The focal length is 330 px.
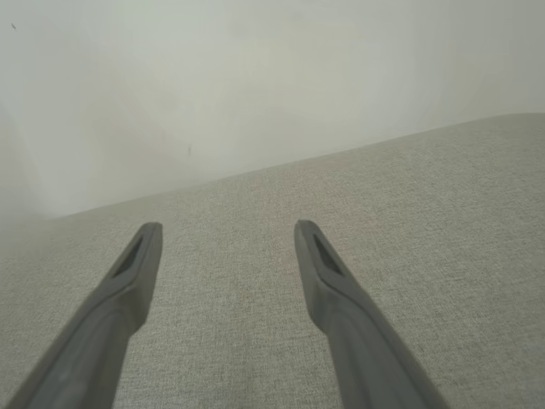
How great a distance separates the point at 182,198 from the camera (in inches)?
14.66

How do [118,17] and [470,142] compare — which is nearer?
[470,142]

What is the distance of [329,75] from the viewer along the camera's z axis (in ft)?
1.642

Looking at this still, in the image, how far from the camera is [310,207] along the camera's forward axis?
290mm

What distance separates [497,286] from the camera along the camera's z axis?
187 mm

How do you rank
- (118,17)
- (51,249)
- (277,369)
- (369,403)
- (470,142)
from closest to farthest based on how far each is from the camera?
(369,403) → (277,369) → (51,249) → (470,142) → (118,17)

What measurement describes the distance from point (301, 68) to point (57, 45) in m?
0.360

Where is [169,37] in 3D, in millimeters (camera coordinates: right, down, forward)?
(-145, -237, 467)

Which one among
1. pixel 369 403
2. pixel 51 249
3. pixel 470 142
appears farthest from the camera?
pixel 470 142

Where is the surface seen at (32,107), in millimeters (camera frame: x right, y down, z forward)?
(-383, -157, 498)

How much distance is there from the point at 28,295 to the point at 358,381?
0.300 m

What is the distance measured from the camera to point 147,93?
500 mm

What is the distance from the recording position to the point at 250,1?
1.486 ft

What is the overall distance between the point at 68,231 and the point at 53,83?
27.4 cm

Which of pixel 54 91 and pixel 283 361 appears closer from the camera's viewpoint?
pixel 283 361

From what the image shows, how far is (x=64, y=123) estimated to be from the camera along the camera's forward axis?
51.2cm

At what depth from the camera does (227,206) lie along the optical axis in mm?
327

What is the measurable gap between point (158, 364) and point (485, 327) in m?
0.175

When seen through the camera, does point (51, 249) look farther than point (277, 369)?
Yes

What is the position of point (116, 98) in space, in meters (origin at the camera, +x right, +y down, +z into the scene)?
(-0.240, -0.166, 0.499)

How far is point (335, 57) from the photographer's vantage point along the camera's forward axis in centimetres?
48.9

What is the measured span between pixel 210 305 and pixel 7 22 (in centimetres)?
52.7

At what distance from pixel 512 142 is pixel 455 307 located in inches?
9.07
